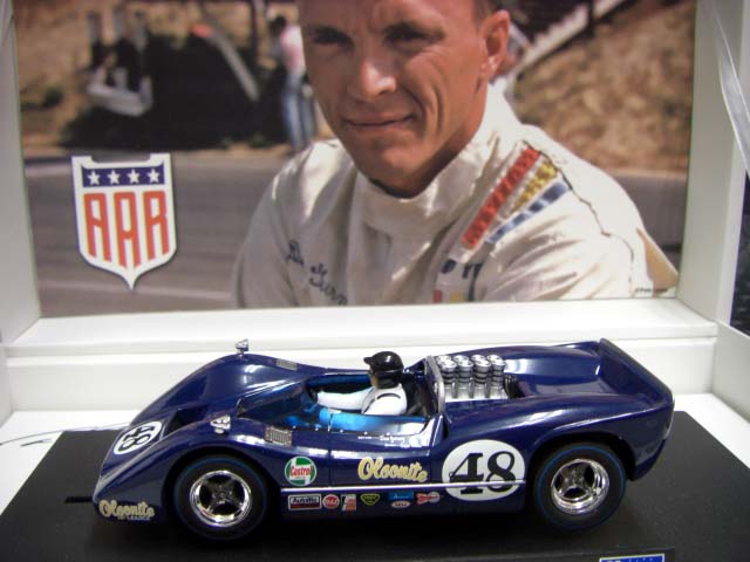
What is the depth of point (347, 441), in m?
0.183
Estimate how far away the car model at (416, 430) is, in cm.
19.9
